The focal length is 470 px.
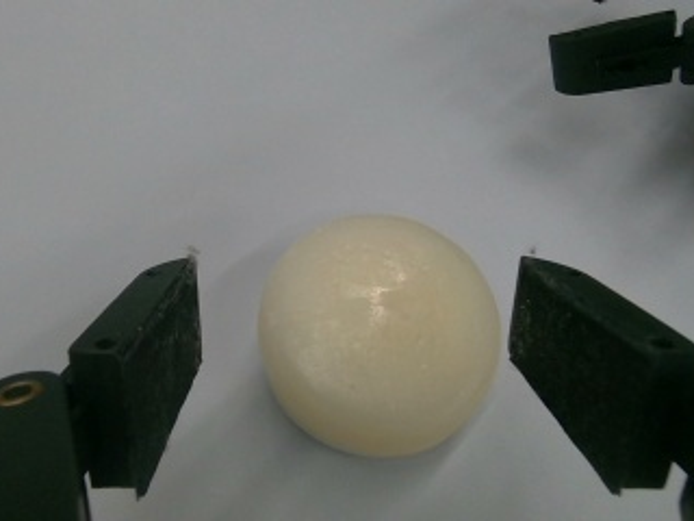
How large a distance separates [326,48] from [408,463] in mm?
193

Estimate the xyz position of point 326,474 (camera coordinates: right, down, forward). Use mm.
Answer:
(-6, 60, 133)

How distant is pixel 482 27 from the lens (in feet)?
0.858

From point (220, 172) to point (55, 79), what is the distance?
0.094 metres

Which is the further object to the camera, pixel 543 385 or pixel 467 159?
pixel 467 159

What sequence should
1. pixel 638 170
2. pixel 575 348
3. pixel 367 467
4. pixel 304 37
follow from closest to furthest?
pixel 575 348
pixel 367 467
pixel 638 170
pixel 304 37

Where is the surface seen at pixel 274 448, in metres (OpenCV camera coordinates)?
(-0.021, 0.054, 0.134)

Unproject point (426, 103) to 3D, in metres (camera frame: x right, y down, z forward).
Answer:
(0.036, -0.073, 0.222)

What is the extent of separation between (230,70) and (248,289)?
117 mm

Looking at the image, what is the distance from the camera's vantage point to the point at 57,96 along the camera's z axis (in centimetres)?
19.4

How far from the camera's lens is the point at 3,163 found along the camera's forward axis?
0.565ft

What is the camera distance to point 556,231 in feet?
0.630

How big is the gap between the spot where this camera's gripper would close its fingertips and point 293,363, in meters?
0.023

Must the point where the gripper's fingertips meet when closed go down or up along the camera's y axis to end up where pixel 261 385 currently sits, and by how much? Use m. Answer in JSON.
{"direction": "down", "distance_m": 0.031}

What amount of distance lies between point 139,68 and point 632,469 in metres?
0.229

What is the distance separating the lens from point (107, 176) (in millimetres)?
176

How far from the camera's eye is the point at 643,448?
0.072m

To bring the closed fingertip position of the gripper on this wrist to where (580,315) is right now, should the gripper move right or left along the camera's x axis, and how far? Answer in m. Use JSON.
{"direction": "right", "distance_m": 0.039}

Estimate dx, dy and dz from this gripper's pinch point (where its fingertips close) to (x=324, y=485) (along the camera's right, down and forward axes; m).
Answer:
(-0.006, 0.055, 0.017)

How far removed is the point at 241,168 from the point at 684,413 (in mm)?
159

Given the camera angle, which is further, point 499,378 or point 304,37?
point 304,37

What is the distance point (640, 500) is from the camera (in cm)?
13.3

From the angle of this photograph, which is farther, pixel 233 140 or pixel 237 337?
pixel 233 140

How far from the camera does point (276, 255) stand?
168 millimetres

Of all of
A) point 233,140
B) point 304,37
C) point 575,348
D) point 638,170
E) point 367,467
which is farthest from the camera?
point 304,37

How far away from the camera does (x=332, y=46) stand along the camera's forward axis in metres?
0.236

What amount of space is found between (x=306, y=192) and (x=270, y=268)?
0.123ft
